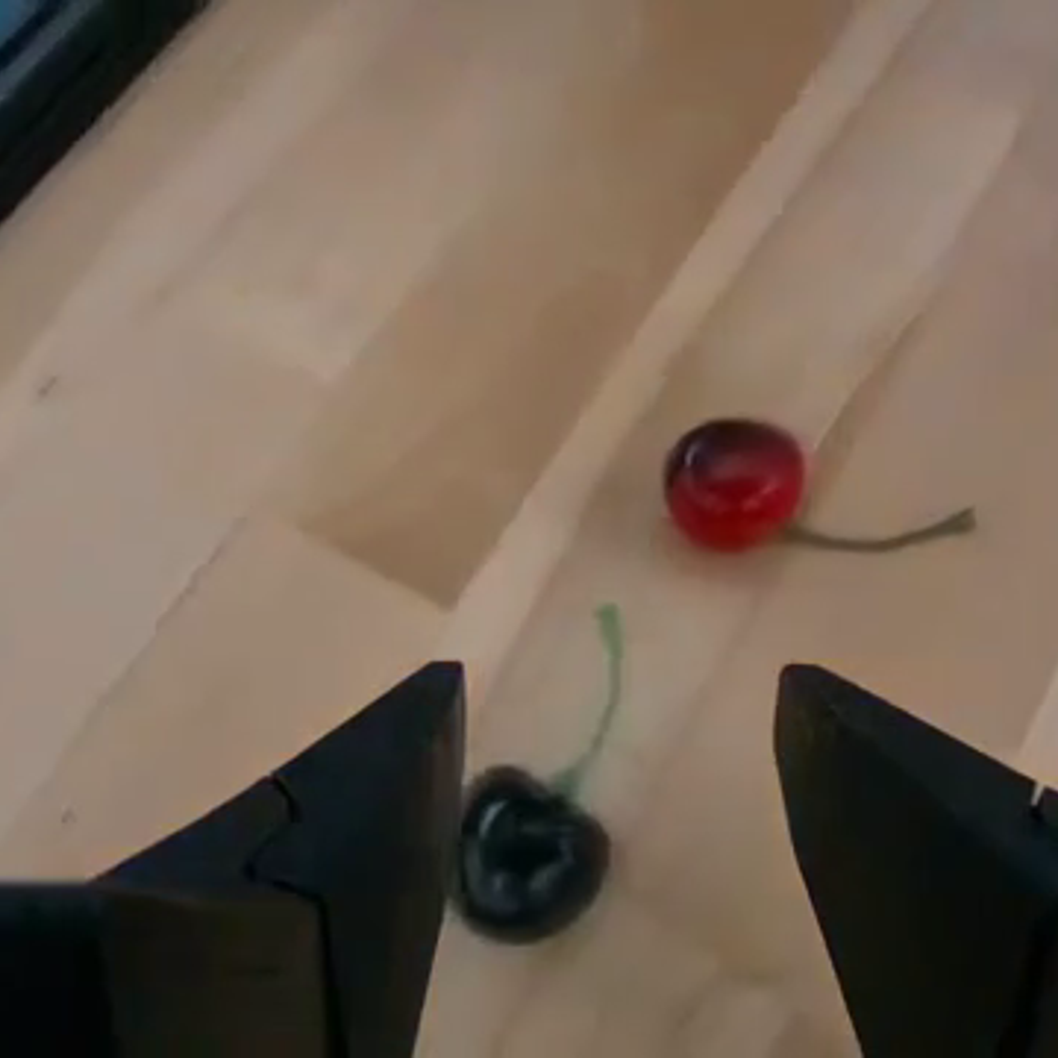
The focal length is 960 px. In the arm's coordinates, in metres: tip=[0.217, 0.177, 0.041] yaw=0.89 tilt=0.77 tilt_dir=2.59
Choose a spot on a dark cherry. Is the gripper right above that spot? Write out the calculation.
Dark cherry: at (533, 856)
Where the gripper would land: (638, 761)
Gap right in the image ≈ -0.015 m
Gap up in the image ≈ -0.013 m
Image right, in the arm's axes = (cos(yaw), sin(yaw)) = (cos(0.89), sin(0.89)) = (0.629, 0.777)
Image up, in the arm's axes = (-sin(yaw), cos(yaw)) = (-0.777, 0.629)
Move = gap right × image right + gap up × image up = -0.015 × (0.629, 0.777) + (-0.013) × (-0.777, 0.629) = (0.001, -0.020) m
Goal = tip + move = (0.217, 0.177) + (0.001, -0.020) = (0.218, 0.157) m
Length of the move = √(0.001² + (-0.020)²) = 0.02002 m
Lined up (within 0.02 m)? 0.02002 ≥ 0.02, so no
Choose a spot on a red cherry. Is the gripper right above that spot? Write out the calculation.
Red cherry: at (736, 477)
Where the gripper would land: (638, 761)
Gap right in the image ≈ 0.018 m
Gap up in the image ≈ 0.044 m
Image right, in the arm's axes = (cos(yaw), sin(yaw)) = (cos(0.89), sin(0.89)) = (0.629, 0.777)
Image up, in the arm's axes = (-sin(yaw), cos(yaw)) = (-0.777, 0.629)
Move = gap right × image right + gap up × image up = 0.018 × (0.629, 0.777) + 0.044 × (-0.777, 0.629) = (-0.023, 0.042) m
Goal = tip + move = (0.217, 0.177) + (-0.023, 0.042) = (0.194, 0.219) m
Length of the move = √((-0.023)² + 0.042²) = 0.048 m
Lined up (within 0.02 m)? 0.048 ≥ 0.02, so no
